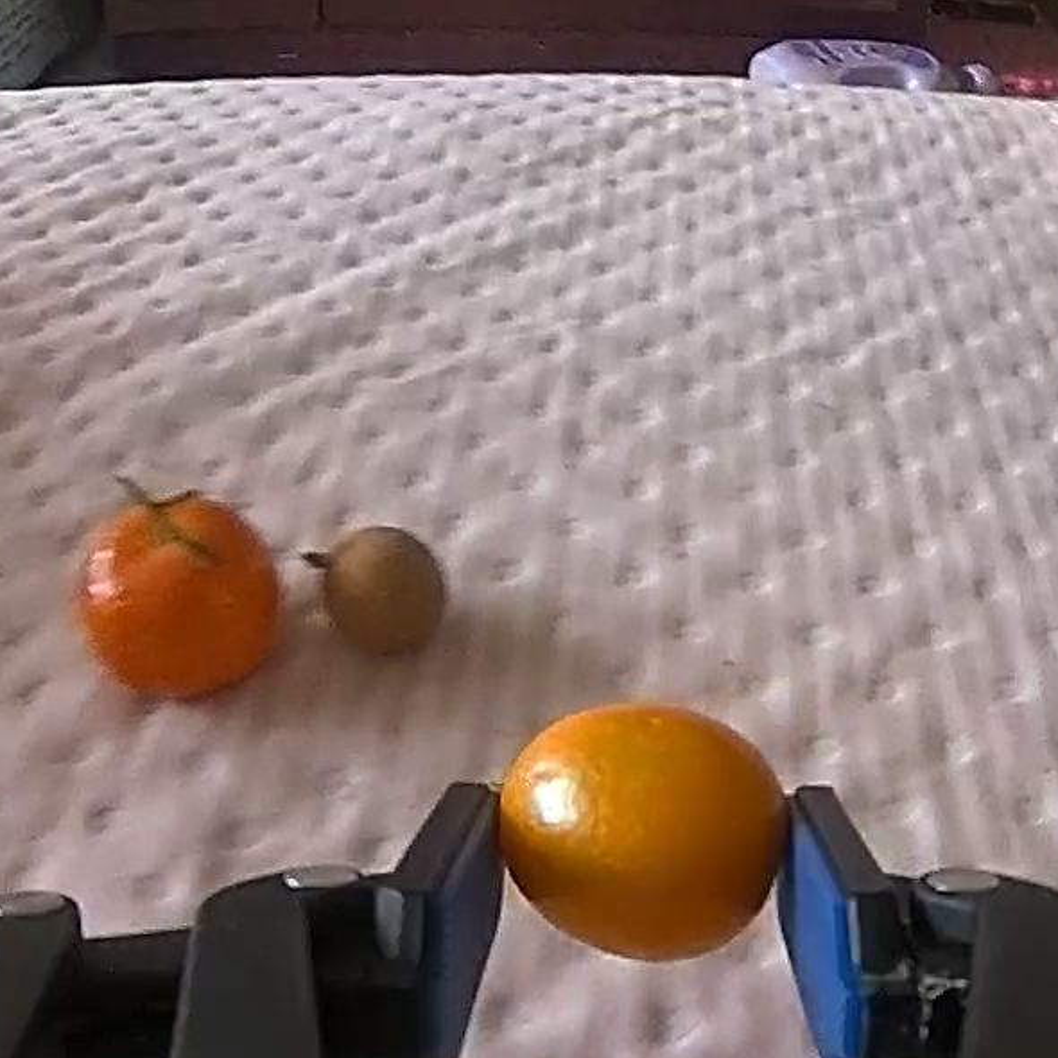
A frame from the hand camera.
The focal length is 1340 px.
For the small brown fruit located at 381,574 to get to the orange located at 641,818, it must be dragged across the image to the right.
The small brown fruit located at 381,574 is the target; the vertical direction the orange located at 641,818 needs to travel in the image is up.
versus the small brown fruit located at 381,574, the orange located at 641,818 in camera depth: closer
